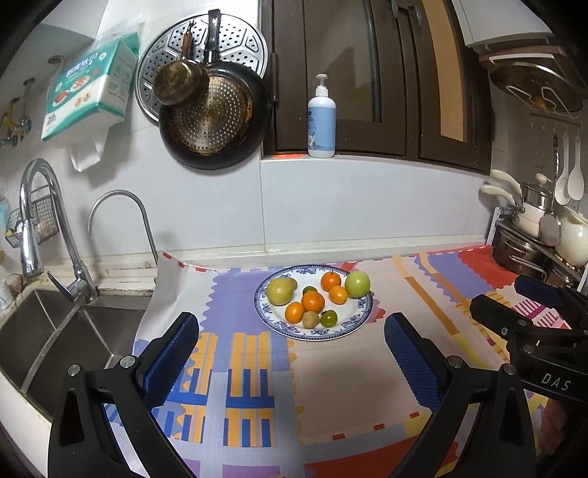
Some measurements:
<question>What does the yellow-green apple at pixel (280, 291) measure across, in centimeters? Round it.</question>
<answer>5 centimeters.</answer>
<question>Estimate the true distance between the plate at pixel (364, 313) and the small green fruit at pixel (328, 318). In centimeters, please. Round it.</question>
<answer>7 centimeters.</answer>
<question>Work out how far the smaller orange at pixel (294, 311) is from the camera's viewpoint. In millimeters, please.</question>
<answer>355 millimeters.</answer>
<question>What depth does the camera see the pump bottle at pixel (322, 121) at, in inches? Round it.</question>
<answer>16 inches.</answer>
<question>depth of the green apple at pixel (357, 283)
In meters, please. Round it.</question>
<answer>0.39 meters.</answer>
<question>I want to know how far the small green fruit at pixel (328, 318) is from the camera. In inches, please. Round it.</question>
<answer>14 inches.</answer>
